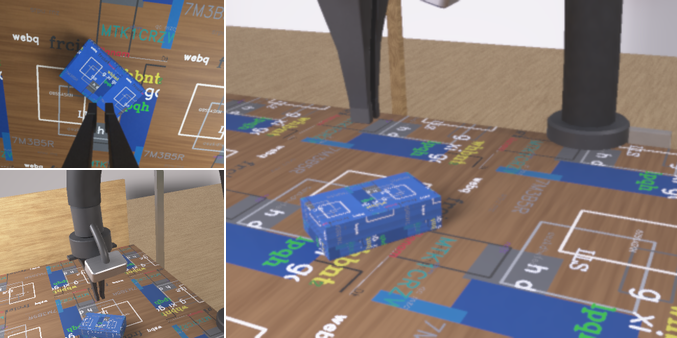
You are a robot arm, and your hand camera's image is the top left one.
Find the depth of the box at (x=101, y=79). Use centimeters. About 16.3cm.
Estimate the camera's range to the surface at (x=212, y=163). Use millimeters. About 264mm.
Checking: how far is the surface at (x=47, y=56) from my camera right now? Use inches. About 7.0in.
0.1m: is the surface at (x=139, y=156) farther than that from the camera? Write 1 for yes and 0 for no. 1
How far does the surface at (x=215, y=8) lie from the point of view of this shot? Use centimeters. About 17.1cm.
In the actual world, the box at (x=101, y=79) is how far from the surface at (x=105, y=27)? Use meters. About 0.068m.
